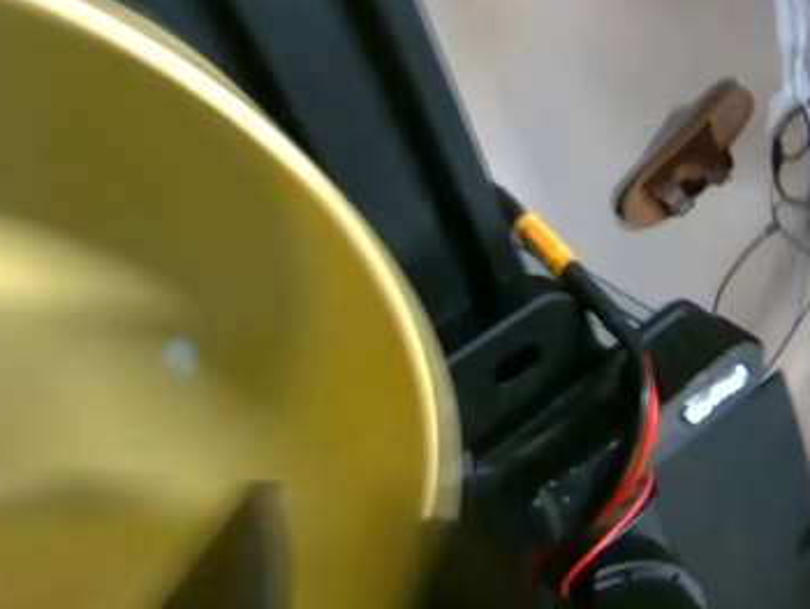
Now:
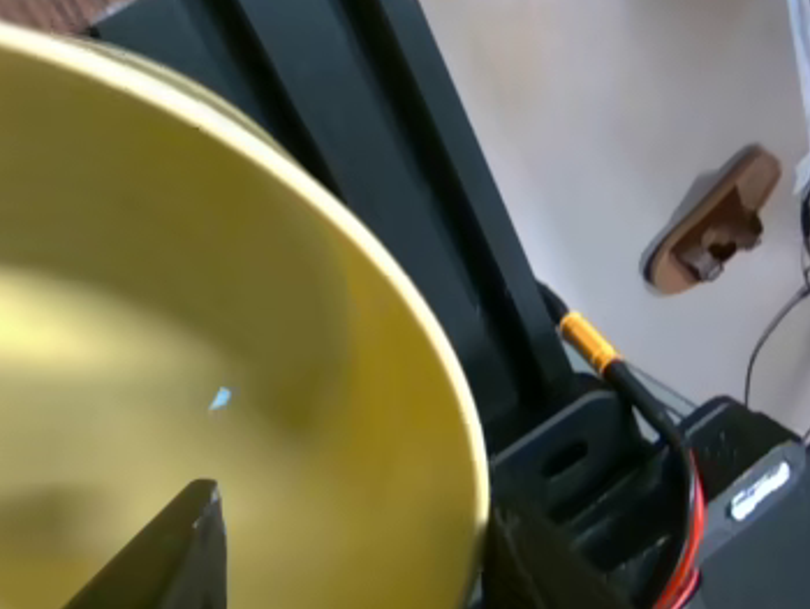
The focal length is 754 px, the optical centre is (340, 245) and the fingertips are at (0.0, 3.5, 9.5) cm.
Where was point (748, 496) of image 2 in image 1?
[703, 399]
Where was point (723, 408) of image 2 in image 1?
[682, 312]
